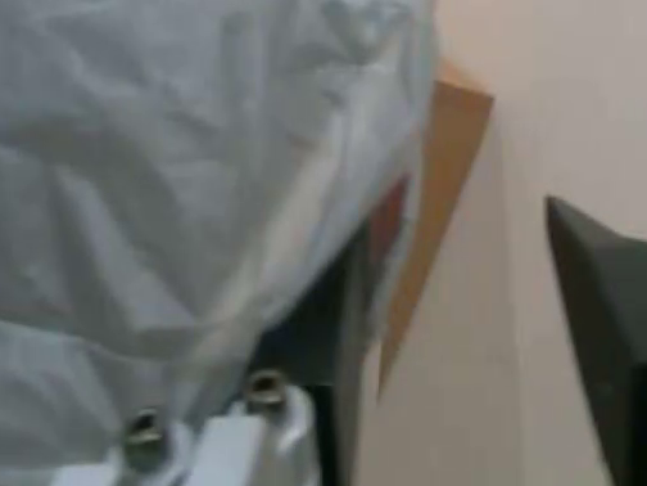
Q: What is the distance between the camera and the spot at pixel column 528, row 378?
1. 36.2 centimeters
2. 62.4 centimeters
A: 2. 62.4 centimeters
Q: Which one is farther, camera-wise: the spot at pixel column 639, row 12 or the spot at pixel column 415, row 309?
1. the spot at pixel column 415, row 309
2. the spot at pixel column 639, row 12
A: 1. the spot at pixel column 415, row 309
Q: which of the spot at pixel column 568, row 39 and the spot at pixel column 448, row 400 does the camera see from farther away
1. the spot at pixel column 448, row 400
2. the spot at pixel column 568, row 39
A: 1. the spot at pixel column 448, row 400
Q: From the viewpoint of this shot, is the spot at pixel column 523, row 95 under 100 centimeters away?
1. No
2. Yes
A: 2. Yes
Q: How far does the spot at pixel column 497, row 436 lie from the point of view of this shot?
1. 64.8 centimeters
2. 29.8 centimeters
3. 305.6 centimeters
4. 140.7 centimeters
A: 1. 64.8 centimeters
Q: Give an estimate of the distance between the spot at pixel column 568, row 39 and the spot at pixel column 639, row 12.
1. 12.1 centimeters
2. 3.9 centimeters
3. 2.2 centimeters
4. 6.9 centimeters
A: 4. 6.9 centimeters
